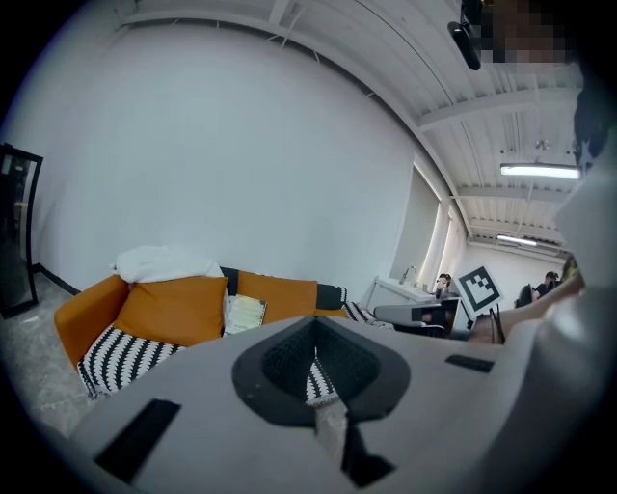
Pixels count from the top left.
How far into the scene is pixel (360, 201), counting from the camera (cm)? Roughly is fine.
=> I'd estimate 127 cm.
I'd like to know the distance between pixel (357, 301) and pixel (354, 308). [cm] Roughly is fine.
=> Best guess: 36 cm.
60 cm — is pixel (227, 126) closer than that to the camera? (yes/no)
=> no
